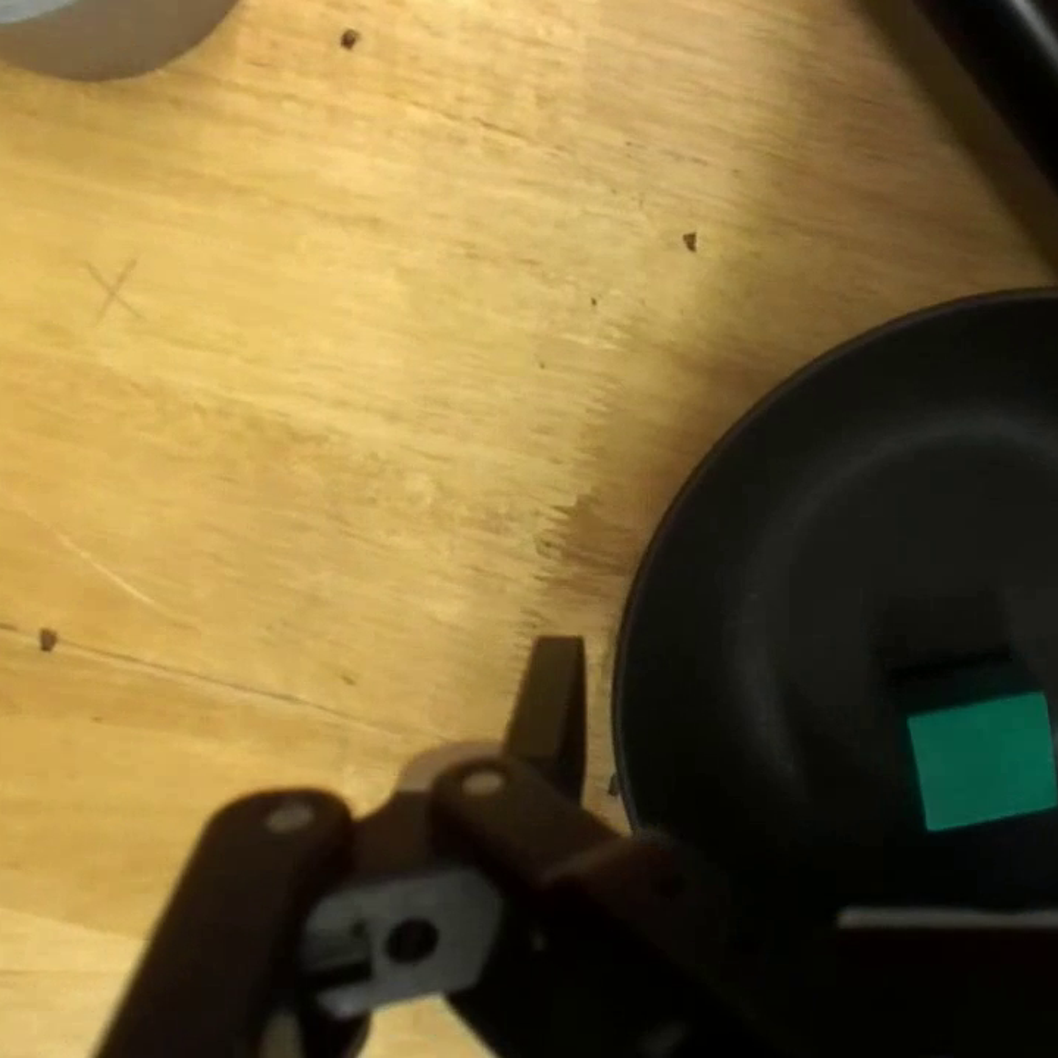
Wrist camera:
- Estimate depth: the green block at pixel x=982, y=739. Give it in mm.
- 255 mm
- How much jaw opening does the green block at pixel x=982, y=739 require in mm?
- 32 mm
